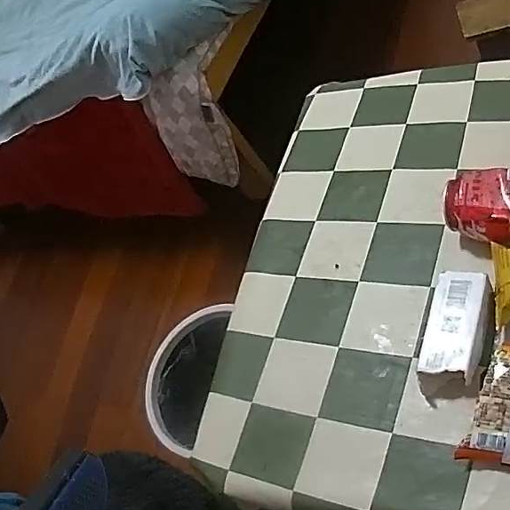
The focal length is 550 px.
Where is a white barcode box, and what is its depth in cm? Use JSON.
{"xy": [455, 322], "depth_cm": 47.7}
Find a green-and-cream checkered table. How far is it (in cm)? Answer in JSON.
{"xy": [339, 246], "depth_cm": 61.8}
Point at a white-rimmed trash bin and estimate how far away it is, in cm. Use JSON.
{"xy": [184, 379], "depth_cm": 90.6}
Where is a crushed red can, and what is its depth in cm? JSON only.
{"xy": [504, 203], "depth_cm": 48.8}
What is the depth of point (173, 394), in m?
0.884
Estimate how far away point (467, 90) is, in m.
0.652
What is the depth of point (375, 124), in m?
0.687
